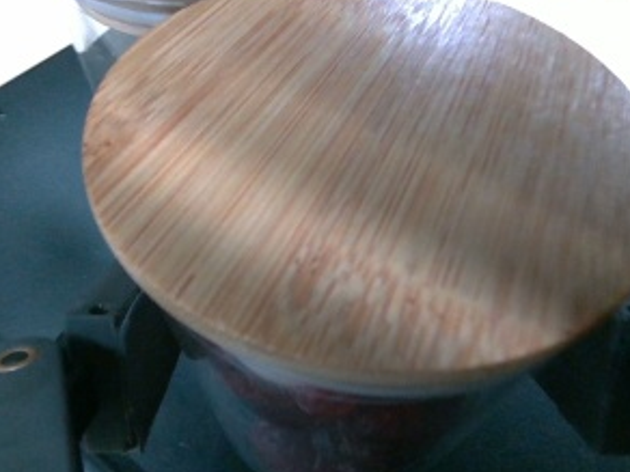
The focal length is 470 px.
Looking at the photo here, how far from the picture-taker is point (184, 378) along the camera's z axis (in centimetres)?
11.6

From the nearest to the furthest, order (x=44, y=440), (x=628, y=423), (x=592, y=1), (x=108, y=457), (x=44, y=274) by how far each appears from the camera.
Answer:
(x=44, y=440)
(x=628, y=423)
(x=108, y=457)
(x=44, y=274)
(x=592, y=1)

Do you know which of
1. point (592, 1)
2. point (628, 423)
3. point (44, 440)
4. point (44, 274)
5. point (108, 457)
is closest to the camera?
point (44, 440)

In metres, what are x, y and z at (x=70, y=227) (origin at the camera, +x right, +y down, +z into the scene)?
(-0.080, -0.003, 0.150)

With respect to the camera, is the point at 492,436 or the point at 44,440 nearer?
the point at 44,440

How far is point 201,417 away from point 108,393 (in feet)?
0.19

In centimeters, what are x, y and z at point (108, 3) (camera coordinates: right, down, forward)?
(-3.8, -4.3, 8.4)

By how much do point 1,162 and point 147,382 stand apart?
131mm

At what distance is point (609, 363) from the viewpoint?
67 millimetres

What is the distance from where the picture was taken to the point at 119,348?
0.216 ft

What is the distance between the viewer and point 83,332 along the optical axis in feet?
0.22

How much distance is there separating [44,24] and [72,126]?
88mm

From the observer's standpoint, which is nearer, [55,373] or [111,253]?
[55,373]

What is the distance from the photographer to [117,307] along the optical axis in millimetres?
68

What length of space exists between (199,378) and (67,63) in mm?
150

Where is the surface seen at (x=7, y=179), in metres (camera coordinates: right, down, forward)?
(-0.107, -0.019, 0.158)

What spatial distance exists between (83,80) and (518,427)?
0.19 m

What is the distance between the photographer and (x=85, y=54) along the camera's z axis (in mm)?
92

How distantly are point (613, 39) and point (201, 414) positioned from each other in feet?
0.87

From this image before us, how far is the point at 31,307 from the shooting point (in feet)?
0.44

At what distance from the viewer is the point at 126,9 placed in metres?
0.09

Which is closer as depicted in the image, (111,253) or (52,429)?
(52,429)

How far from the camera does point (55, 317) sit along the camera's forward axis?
13.4 cm
